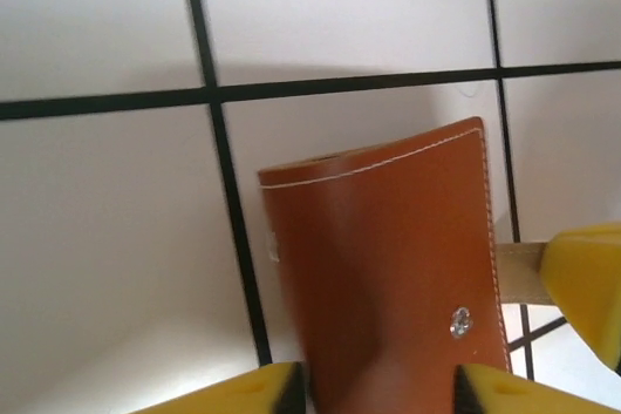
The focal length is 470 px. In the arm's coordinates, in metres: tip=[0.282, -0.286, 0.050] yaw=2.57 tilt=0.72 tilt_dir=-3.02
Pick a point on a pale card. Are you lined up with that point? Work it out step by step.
Pale card: pixel (521, 272)
Spot straight below the gripper: (352, 368)
Error right in the picture ≈ 0.074 m
Error up in the picture ≈ 0.014 m
Picture right, in the arm's axes = (cos(yaw), sin(yaw)) = (cos(2.57), sin(2.57)) = (-0.841, 0.541)
Picture up, in the arm's axes = (-sin(yaw), cos(yaw)) = (-0.541, -0.841)
Move = error right × picture right + error up × picture up = 0.074 × (-0.841, 0.541) + 0.014 × (-0.541, -0.841) = (-0.070, 0.028) m
New position = tip + move = (0.282, -0.286) + (-0.070, 0.028) = (0.212, -0.258) m
Distance to move = √((-0.070)² + 0.028²) = 0.075 m
Lined up (within 0.02 m)? 0.075 ≥ 0.02, so no
